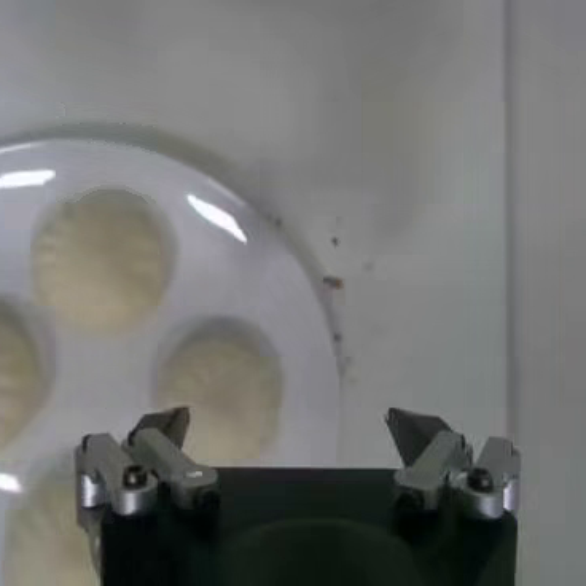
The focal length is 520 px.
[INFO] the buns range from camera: 31 centimetres.
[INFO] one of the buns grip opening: 8 centimetres.
